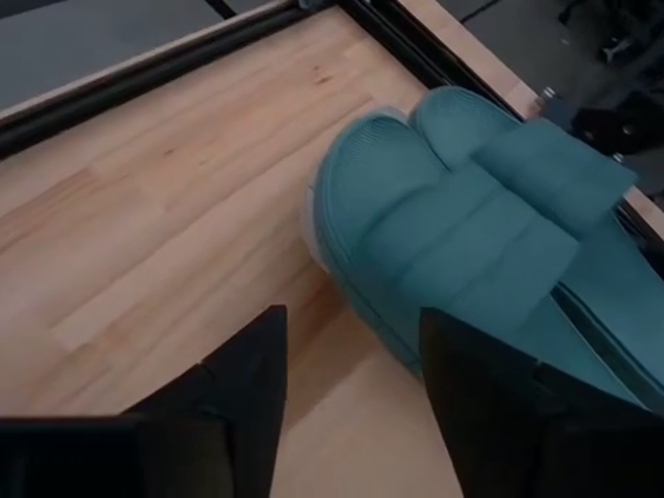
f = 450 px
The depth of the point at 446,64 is 62.6 centimeters.
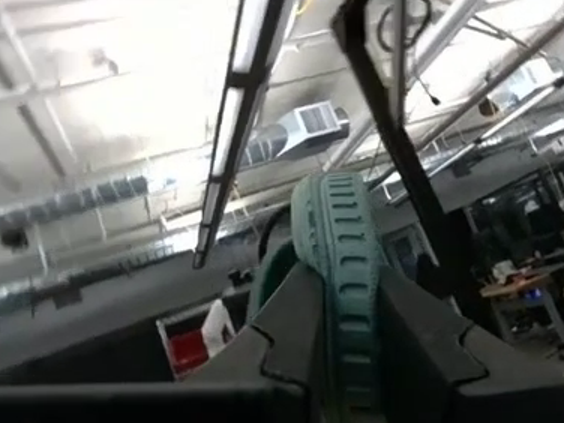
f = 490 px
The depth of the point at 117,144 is 375.8 centimeters.
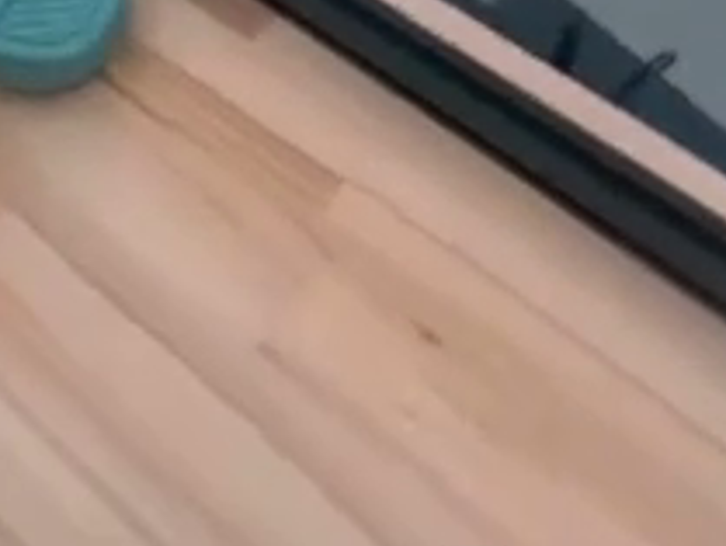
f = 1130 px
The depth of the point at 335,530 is 39.0 centimeters.
